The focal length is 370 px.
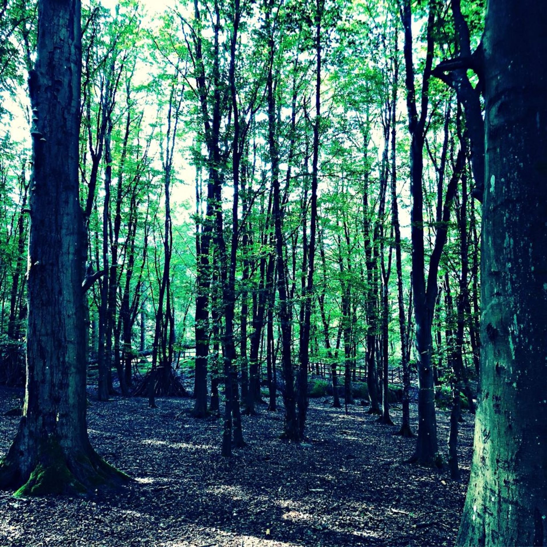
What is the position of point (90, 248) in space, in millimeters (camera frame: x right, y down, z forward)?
(-7071, -963, 14227)

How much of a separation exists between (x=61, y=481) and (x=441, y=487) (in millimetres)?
5005

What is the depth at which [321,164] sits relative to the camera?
9.62 metres

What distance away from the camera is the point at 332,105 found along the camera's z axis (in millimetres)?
9453

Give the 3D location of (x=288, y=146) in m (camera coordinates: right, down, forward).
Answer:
(0.32, -2.65, 7.66)

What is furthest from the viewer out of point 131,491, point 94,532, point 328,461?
point 328,461

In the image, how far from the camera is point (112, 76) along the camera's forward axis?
38.6ft

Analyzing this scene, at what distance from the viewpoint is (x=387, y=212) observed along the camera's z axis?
12.6 m

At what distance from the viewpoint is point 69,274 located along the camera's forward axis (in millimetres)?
4410

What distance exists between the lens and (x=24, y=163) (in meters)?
15.6

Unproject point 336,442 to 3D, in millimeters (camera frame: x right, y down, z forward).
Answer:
(1430, 3824, 8344)

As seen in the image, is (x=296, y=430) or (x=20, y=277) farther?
(x=20, y=277)

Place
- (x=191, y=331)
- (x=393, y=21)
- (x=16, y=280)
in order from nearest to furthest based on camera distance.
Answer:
(x=393, y=21)
(x=16, y=280)
(x=191, y=331)

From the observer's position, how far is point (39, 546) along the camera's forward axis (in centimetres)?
305

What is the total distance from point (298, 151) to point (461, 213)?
376cm

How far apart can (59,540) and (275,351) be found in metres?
8.41

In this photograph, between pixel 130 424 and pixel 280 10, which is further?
pixel 130 424

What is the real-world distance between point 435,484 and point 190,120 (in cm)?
785

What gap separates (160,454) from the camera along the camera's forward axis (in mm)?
6270

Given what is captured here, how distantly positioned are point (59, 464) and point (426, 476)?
207 inches

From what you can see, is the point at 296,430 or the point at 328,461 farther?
the point at 296,430

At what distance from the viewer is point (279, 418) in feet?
36.7

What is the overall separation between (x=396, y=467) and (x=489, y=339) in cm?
554
